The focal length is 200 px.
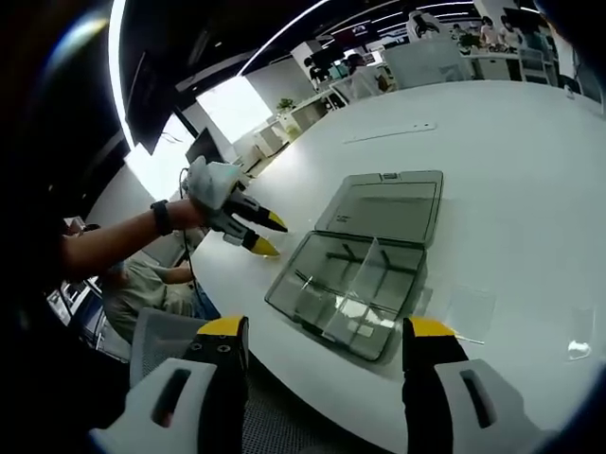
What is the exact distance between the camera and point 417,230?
20.1cm

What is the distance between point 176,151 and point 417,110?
4.374m

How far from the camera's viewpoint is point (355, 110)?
87.0 cm

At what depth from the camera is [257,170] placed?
13.516 ft

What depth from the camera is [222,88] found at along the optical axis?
367.1cm

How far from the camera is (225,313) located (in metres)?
0.327

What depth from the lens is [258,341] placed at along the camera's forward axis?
24.7 cm

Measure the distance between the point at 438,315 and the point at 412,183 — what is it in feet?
0.574

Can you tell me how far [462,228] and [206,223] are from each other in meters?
0.370

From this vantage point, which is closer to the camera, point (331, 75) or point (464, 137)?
point (464, 137)

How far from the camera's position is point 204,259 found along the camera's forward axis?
0.563 meters

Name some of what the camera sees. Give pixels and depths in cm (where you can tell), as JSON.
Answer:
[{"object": "seated person", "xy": [142, 284]}, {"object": "thin strip", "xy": [393, 132], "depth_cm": 47.2}, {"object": "loose clear sheet", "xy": [469, 312]}, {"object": "smoky clear box", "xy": [322, 303]}]

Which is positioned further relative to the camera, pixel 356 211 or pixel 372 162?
pixel 372 162

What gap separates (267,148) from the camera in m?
4.266

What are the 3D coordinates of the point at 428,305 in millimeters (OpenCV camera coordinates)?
(111, 77, 169)

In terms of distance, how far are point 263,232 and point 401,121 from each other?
0.507 m

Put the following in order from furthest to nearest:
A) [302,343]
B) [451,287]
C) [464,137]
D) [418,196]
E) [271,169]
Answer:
[271,169] → [464,137] → [418,196] → [302,343] → [451,287]

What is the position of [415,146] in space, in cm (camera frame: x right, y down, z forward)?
(21.3, -18.5, 37.5)
